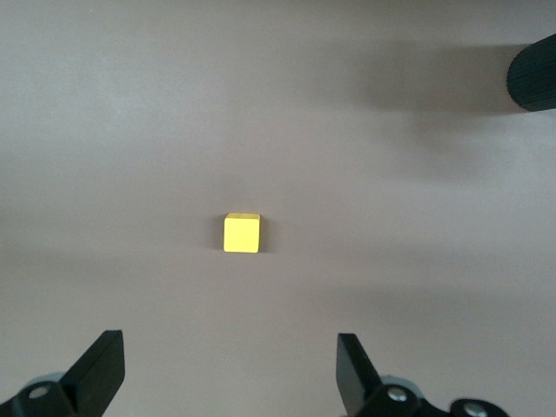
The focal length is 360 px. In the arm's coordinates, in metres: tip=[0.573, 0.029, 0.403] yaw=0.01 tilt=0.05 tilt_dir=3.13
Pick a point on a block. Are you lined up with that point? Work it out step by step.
Block: at (241, 233)
Spot straight below the gripper: (259, 223)
Offset right in the picture ≈ -0.025 m
Offset up in the picture ≈ -0.014 m
Picture right, in the arm's axes = (cos(yaw), sin(yaw)) = (cos(0.01), sin(0.01)) = (1.000, 0.010)
Picture up, in the arm's axes = (-sin(yaw), cos(yaw)) = (-0.010, 1.000)
Move = offset right × picture right + offset up × picture up = -0.025 × (1.000, 0.010) + (-0.014) × (-0.010, 1.000) = (-0.025, -0.014) m
Goal = tip + move = (0.573, 0.029) + (-0.025, -0.014) = (0.548, 0.015) m
Length of the move = √((-0.025)² + (-0.014)²) = 0.029 m
Lined up (within 0.02 m)? 0.029 ≥ 0.02, so no
